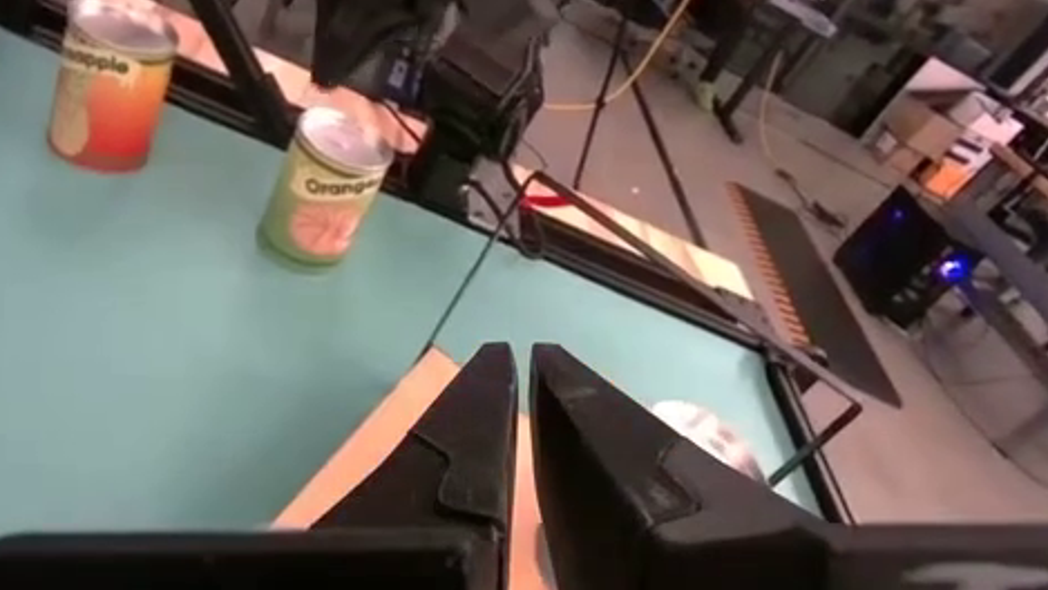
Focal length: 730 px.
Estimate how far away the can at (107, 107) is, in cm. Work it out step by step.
Physical size ≈ 11.0 cm
Edge pixels: (97, 167), (127, 5)
Apparent size = √((127 − 97)² + (167 − 5)²) = 165 px
Distance = focal length × physical size ÷ apparent size = 730 × 11.0 ÷ 165 = 48.7 cm
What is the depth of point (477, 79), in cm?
55.5
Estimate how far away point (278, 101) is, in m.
0.581
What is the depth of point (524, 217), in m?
0.685
